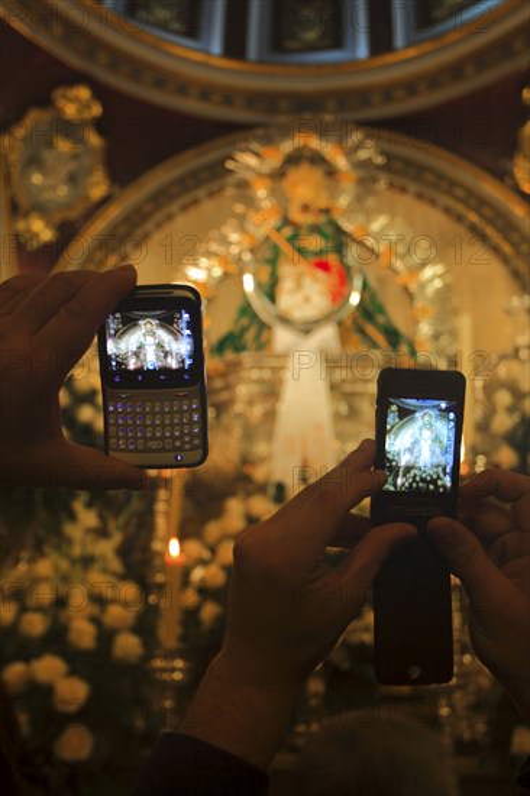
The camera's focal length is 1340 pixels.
What's the black mobile phone near <414, 501>'s width?
Options: 64 millimetres | 46 millimetres
46 millimetres
How long do you think the black mobile phone near <414, 501> is?
Options: 100 millimetres | 170 millimetres
170 millimetres
